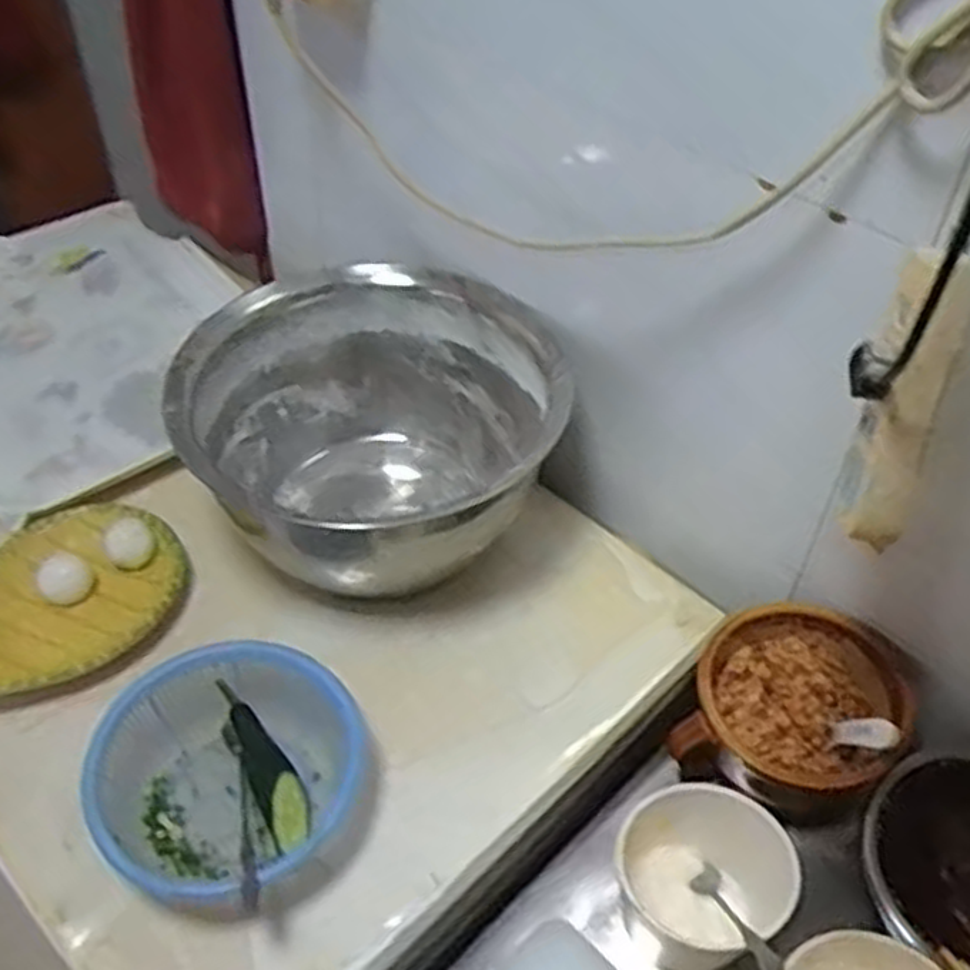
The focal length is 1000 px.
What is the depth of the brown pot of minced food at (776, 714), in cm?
76.5
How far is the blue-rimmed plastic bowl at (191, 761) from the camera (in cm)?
68.8
